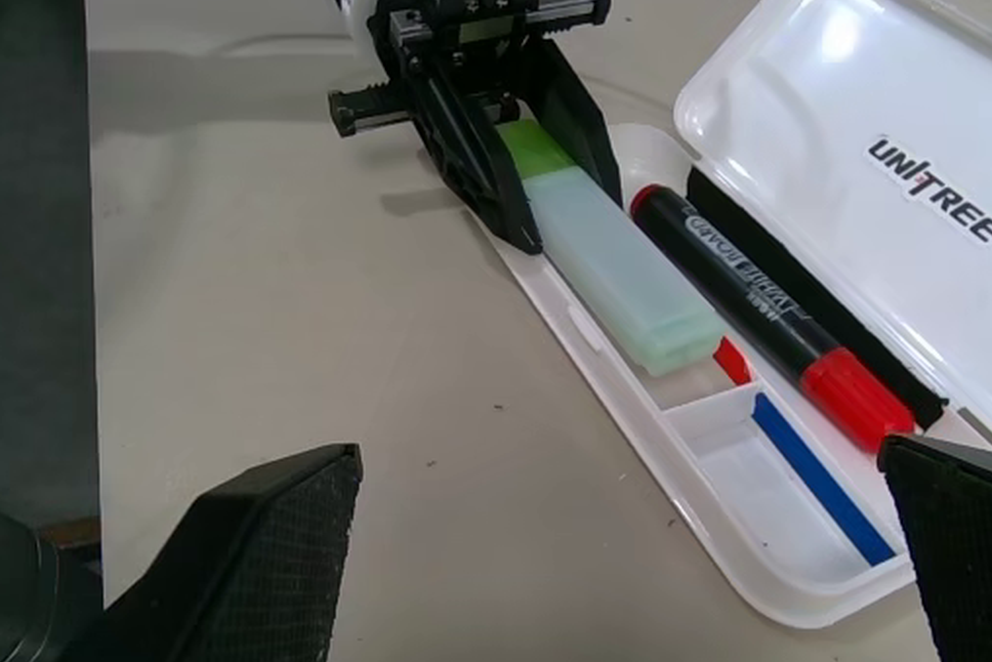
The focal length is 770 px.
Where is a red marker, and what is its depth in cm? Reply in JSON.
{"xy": [803, 352], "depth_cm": 24.1}
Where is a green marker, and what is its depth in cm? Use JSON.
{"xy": [657, 317], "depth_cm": 23.3}
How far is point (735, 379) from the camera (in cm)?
24.4
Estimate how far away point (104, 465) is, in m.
0.20
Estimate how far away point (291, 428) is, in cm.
21.5
